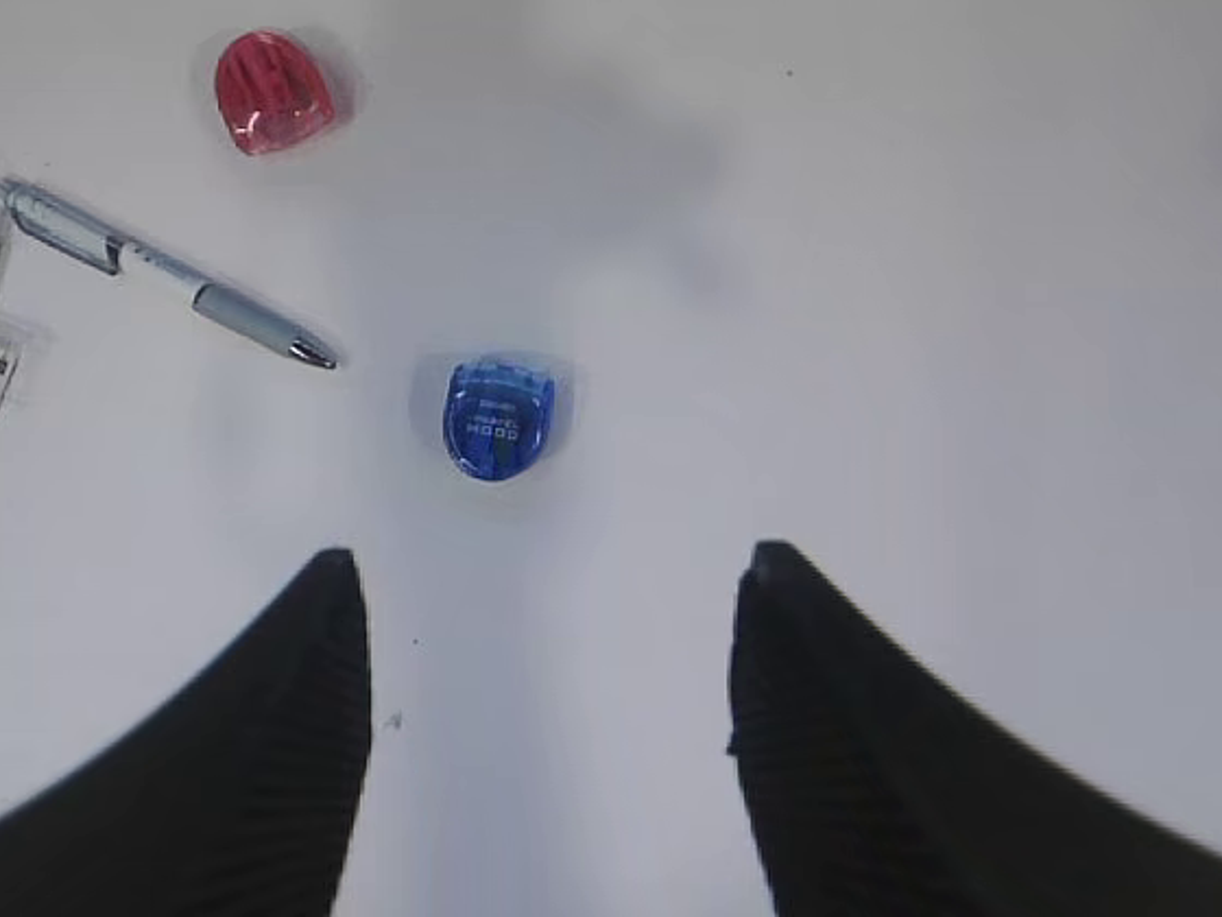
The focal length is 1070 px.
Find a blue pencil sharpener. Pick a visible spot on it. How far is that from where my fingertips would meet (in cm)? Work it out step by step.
Where the fingertips would meet: pixel (544, 575), depth: about 12.1 cm
Blue pencil sharpener: pixel (500, 418), depth: about 37.0 cm
Ahead = object depth - fingertip depth = 37.0 - 12.1 = 24.9 cm
Right of the fingertips: about -1.7 cm
Down from the fingertips: about -0.2 cm
Distance = sqrt(ahead^2 + right^2 + down^2) = sqrt(24.9^2 + (-1.7)^2 + (-0.2)^2) = 25.0 cm
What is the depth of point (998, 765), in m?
0.076
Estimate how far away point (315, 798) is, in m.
0.096
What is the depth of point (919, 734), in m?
0.079
